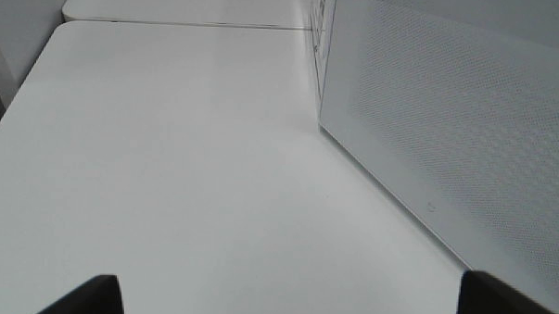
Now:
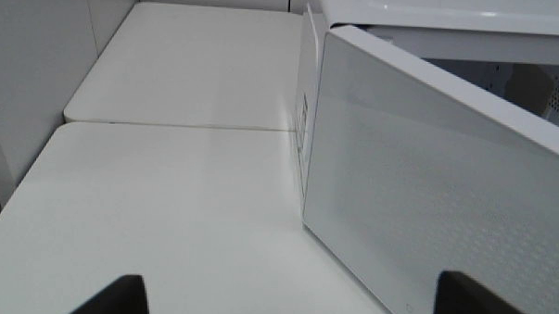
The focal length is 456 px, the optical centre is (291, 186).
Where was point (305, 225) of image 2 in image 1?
[321, 127]
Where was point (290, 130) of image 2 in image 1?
[305, 28]
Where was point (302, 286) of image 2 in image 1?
[319, 188]
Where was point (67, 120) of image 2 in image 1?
[66, 19]
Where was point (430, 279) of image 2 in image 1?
[455, 176]
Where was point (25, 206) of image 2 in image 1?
[30, 107]
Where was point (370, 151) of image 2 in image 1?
[396, 36]
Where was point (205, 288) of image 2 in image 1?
[218, 190]
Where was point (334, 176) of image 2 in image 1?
[354, 70]
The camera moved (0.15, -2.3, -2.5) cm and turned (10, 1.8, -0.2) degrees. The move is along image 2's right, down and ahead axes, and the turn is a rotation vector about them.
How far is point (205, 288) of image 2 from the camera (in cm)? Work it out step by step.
In image 1: (218, 190)
Lens distortion: small
Corrected for the turn = (218, 190) rotated by (-10, -1.8, 0.2) degrees = (202, 271)
Disparity in y = 271 - 288 = -17 px
Pixels from centre = 271 - 186 = 85 px
Depth = (focal length · move down - pixels from centre · move ahead) / disparity = (456 · (-2.3) - 85 · (-2.5)) / (-17) = (-1048.8 - (-212.5)) / (-17) = -836.3 / (-17) = 49.2 cm
